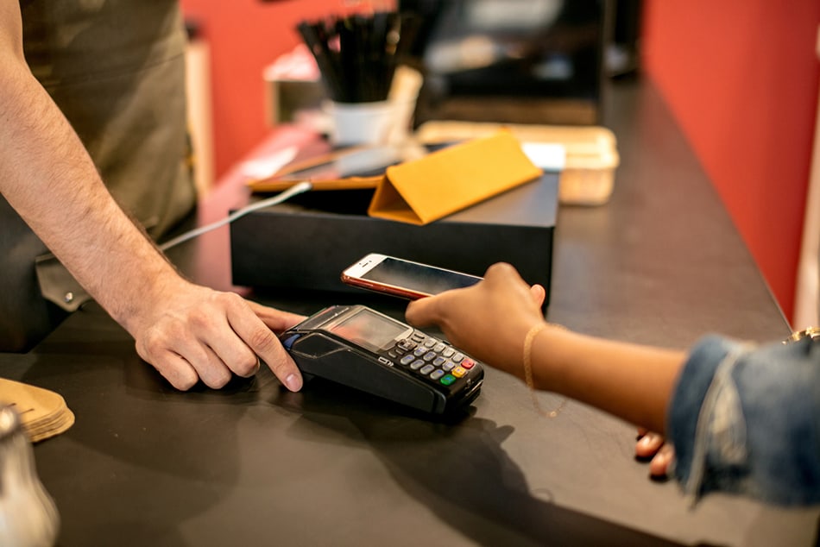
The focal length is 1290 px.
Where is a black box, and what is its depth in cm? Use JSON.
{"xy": [355, 235], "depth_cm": 123.3}
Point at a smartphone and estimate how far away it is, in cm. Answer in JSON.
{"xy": [404, 277], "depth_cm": 111.0}
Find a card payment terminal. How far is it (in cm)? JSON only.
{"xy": [383, 359], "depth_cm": 104.9}
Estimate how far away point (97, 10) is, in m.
1.269
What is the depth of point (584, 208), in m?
1.600
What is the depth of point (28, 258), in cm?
118.1
